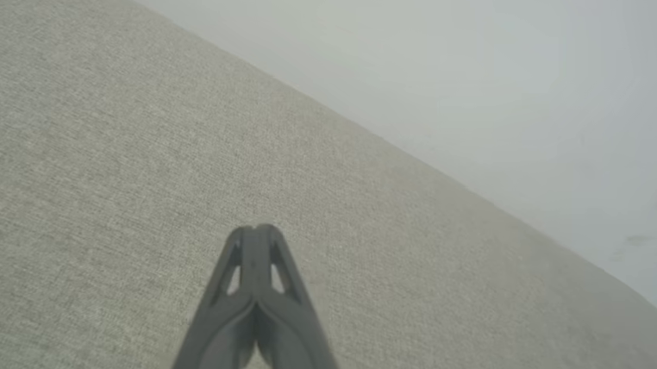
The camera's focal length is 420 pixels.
Please compute the straight-line distance between the point at (242, 25) and the point at (43, 255). Report lengths in mm. Answer: around 488mm
Which one is more in the foreground, the point at (557, 355) or the point at (517, 202)? Answer: the point at (557, 355)
Work out how far the point at (155, 123) is from the camera's viewpoint. Report lengths in mm. Answer: around 262mm
